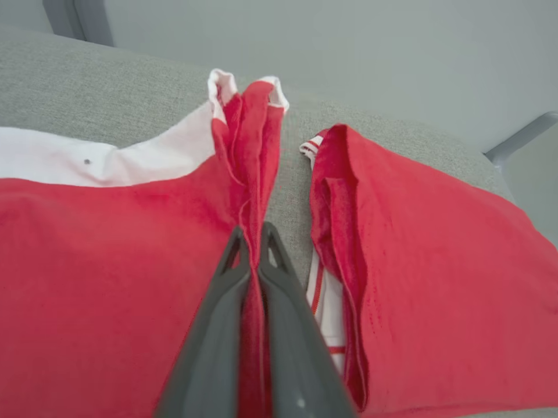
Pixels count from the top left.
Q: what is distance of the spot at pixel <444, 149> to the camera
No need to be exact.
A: Around 0.31 meters.
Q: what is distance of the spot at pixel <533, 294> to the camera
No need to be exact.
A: Around 0.21 meters.
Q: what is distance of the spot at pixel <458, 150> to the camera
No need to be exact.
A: Around 0.32 meters.
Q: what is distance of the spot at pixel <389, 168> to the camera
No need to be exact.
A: Around 0.20 meters.
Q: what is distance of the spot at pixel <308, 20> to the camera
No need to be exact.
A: Around 0.48 meters.
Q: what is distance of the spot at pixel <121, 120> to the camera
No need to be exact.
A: Around 0.19 meters.
